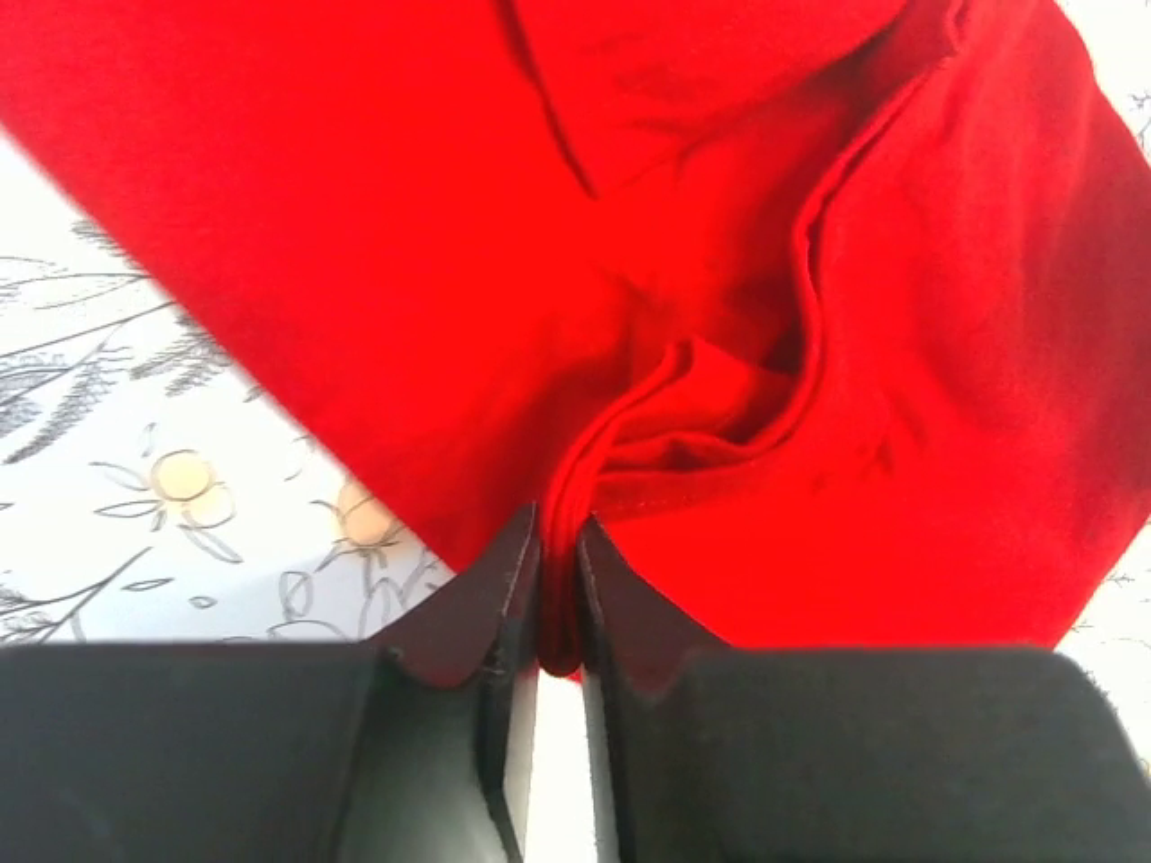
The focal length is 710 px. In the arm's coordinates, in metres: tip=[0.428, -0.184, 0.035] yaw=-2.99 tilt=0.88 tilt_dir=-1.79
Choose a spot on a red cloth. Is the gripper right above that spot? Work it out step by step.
Red cloth: at (768, 283)
Going straight down, the gripper lands at: (554, 523)
Offset right in the image ≈ 0.058 m
Offset up in the image ≈ 0.054 m
Image right, in the arm's axes = (cos(yaw), sin(yaw)) = (cos(-2.99), sin(-2.99)) = (-0.989, -0.151)
Image up, in the arm's axes = (-sin(yaw), cos(yaw)) = (0.151, -0.989)
Move = offset right × image right + offset up × image up = 0.058 × (-0.989, -0.151) + 0.054 × (0.151, -0.989) = (-0.049, -0.062) m
Goal = tip + move = (0.428, -0.184) + (-0.049, -0.062) = (0.379, -0.246) m
Distance to move = √((-0.049)² + (-0.062)²) = 0.079 m
Lined up (within 0.02 m)? 0.079 ≥ 0.02, so no
